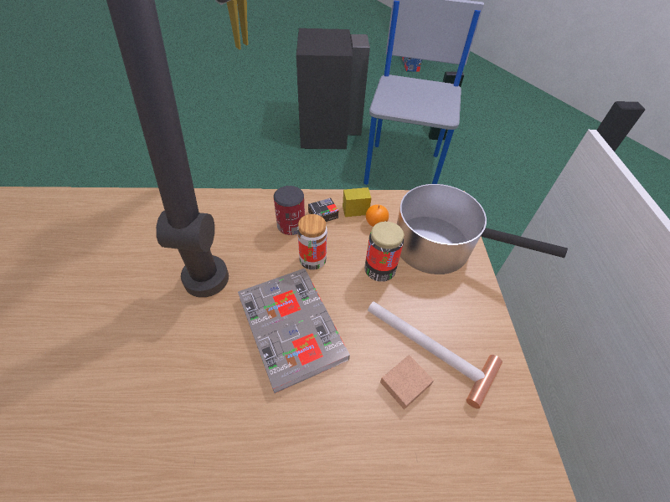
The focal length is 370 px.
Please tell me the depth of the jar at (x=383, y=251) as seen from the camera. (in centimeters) around 78.9 cm
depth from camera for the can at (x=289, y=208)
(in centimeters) around 88.6 cm
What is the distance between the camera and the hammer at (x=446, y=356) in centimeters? around 74.3 cm
